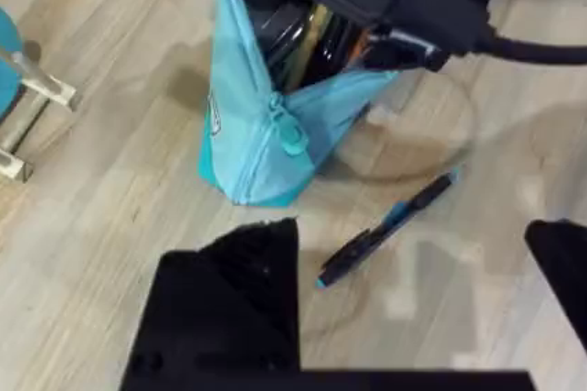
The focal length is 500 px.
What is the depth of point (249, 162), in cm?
31.5
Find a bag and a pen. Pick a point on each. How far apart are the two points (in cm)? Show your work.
Bag: pixel (274, 133), depth ≈ 30.5 cm
Pen: pixel (354, 252), depth ≈ 37.9 cm
Gap across the image ≈ 9.8 cm
Depth gap = 37.9 - 30.5 = 7.4 cm
Total distance = sqrt(gap across the image^2 + depth gap^2) = sqrt(9.8^2 + 7.4^2) = 12.3 cm
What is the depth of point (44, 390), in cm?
36.0
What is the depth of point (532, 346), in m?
0.37
